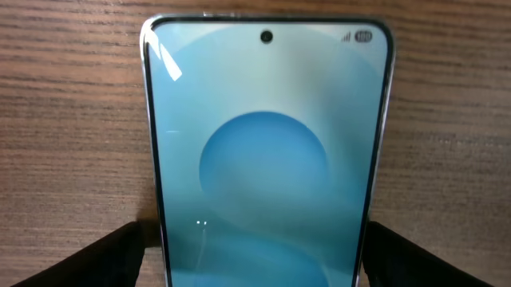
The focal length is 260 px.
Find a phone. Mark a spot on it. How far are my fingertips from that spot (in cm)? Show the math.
Where the fingertips would meet: at (253, 235), depth ≈ 9.5 cm
Phone: at (268, 84), depth ≈ 7.4 cm
Ahead = object depth - fingertip depth = 7.4 - 9.5 = -2.1 cm
Right of the fingertips ≈ 0.5 cm
Down from the fingertips ≈ -5.1 cm
Distance = sqrt(ahead^2 + right^2 + down^2) = sqrt((-2.1)^2 + 0.5^2 + (-5.1)^2) = 5.5 cm
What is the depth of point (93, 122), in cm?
8.8
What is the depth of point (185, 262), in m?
0.09
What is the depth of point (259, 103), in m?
0.08
